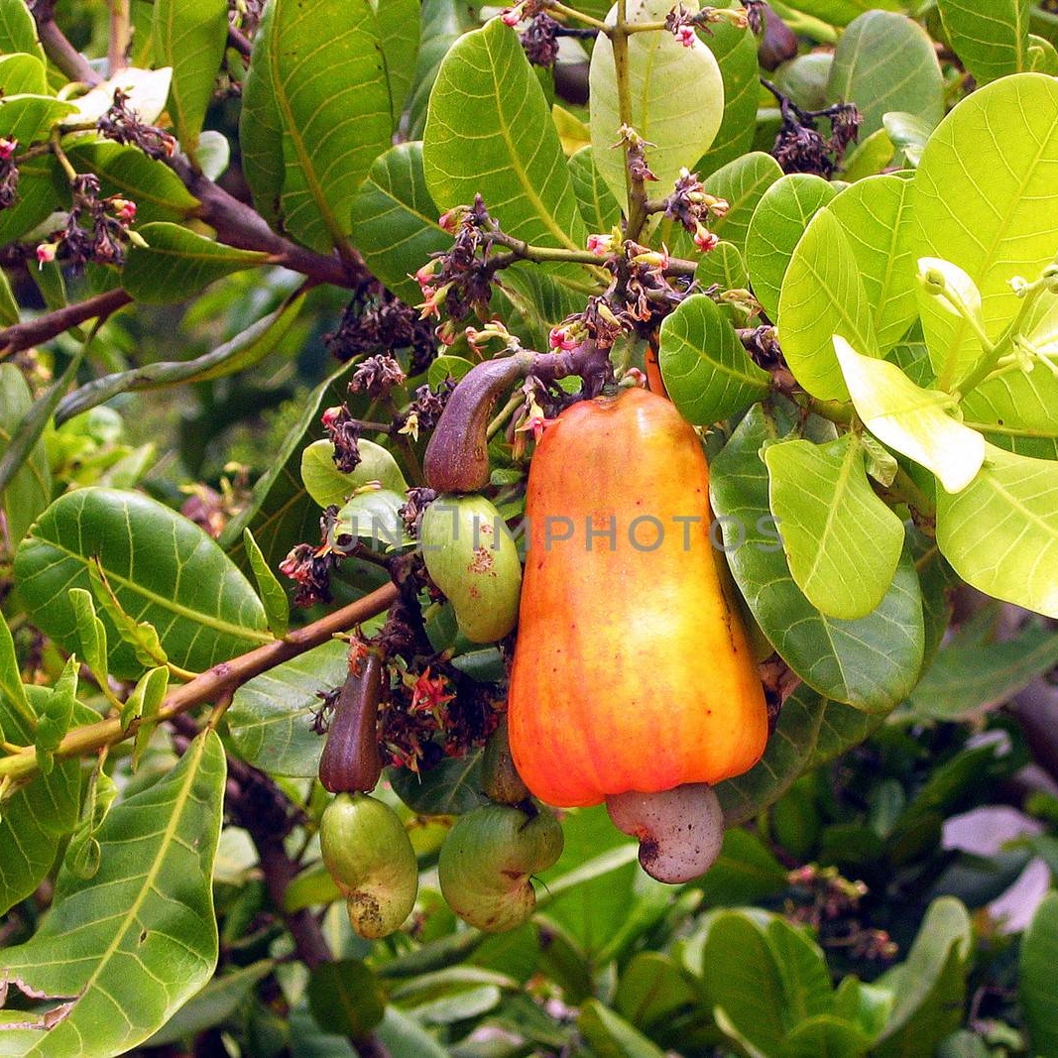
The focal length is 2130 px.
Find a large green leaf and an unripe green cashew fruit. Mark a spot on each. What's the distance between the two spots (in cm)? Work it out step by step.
Large green leaf: at (1008, 192), depth ≈ 41.0 cm
Unripe green cashew fruit: at (370, 864), depth ≈ 45.2 cm
Gap in the image plane ≈ 18.5 cm
Depth gap = 45.2 - 41.0 = 4.2 cm
Straight-line distance = √(gap in the image plane² + depth gap²) = √(18.5² + 4.2²) = 19.0 cm
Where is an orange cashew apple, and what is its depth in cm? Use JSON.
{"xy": [632, 627], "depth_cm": 41.2}
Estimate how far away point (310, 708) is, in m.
0.500
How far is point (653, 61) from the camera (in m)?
0.460
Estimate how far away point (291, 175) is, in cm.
55.4
